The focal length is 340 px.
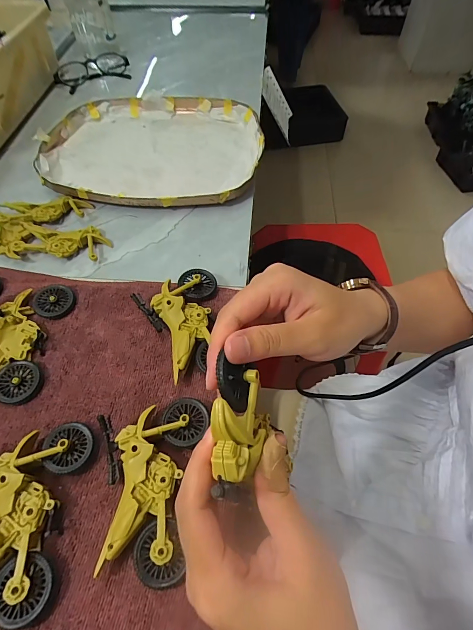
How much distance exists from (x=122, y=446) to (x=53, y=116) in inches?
21.69

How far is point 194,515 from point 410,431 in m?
0.278

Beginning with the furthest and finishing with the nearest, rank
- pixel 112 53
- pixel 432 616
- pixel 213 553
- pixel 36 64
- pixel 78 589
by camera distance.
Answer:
pixel 112 53, pixel 36 64, pixel 432 616, pixel 78 589, pixel 213 553

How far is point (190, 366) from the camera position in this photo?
0.297 meters

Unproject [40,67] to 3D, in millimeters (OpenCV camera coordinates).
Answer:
(-312, -393, 537)

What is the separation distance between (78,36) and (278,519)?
748mm

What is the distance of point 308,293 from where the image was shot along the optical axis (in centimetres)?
19.9

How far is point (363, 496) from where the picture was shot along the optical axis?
0.337m

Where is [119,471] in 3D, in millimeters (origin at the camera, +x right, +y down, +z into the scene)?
(-85, 115, 247)

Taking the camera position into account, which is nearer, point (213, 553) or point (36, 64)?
point (213, 553)

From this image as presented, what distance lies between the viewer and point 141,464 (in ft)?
0.781

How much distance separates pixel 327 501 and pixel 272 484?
0.846 ft

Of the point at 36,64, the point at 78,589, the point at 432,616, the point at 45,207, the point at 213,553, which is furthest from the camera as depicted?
the point at 36,64

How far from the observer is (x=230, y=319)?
0.617 feet

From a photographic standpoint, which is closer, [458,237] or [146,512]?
[146,512]

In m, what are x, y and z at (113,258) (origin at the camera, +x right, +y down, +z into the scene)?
(-0.138, -0.064, 0.379)

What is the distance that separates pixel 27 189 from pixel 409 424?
0.547 m

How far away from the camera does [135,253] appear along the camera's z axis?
384mm

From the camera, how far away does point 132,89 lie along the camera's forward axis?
0.620 m

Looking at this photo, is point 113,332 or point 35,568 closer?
point 35,568

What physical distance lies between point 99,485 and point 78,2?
723 mm

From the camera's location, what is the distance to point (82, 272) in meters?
0.369

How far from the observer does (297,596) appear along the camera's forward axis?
153 mm
